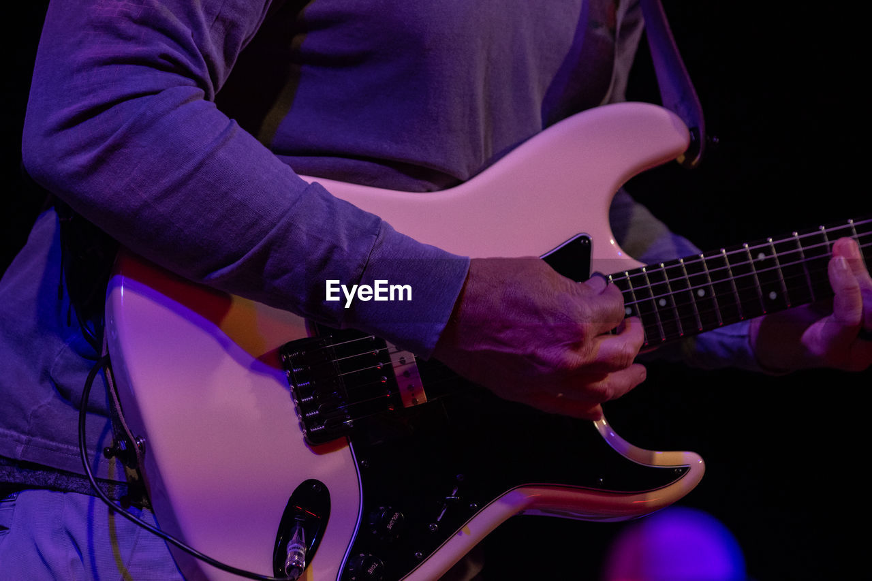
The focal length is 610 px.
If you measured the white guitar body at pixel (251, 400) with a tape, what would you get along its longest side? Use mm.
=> About 450 millimeters.
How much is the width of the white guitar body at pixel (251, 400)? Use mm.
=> About 278 millimeters.
